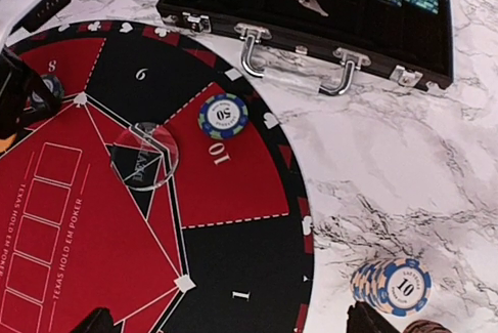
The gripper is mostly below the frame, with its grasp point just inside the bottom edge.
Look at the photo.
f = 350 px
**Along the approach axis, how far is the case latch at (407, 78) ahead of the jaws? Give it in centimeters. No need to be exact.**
approximately 23cm

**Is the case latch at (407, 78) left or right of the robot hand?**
right

